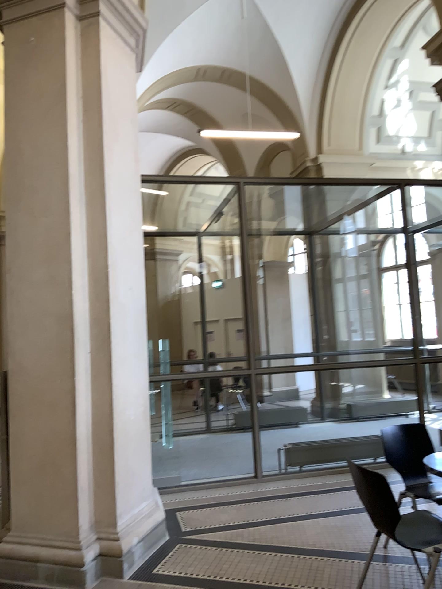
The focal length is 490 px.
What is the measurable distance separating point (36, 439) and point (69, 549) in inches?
28.8

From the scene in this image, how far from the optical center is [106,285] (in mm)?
3609

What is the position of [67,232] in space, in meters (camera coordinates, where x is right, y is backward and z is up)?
(-1.07, -3.39, 0.42)

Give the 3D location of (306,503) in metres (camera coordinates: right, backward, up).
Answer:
(0.73, -4.26, -1.83)

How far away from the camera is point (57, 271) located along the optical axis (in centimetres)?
338

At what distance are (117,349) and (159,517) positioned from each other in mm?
1346

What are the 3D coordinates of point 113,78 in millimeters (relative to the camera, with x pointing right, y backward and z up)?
(-850, -3830, 1672)

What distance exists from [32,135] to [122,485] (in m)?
2.56

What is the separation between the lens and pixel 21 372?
3.45 metres

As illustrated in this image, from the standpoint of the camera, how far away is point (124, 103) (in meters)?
3.91

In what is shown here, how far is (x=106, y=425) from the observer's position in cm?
347

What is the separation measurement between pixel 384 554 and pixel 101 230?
9.79ft

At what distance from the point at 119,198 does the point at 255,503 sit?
2.85 m

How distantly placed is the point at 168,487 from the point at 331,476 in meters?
1.63

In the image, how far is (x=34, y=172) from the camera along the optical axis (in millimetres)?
3510

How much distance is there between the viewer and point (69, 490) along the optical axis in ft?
10.7

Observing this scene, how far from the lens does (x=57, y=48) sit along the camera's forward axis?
3.57 metres

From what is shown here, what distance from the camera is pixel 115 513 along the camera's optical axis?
3338 mm
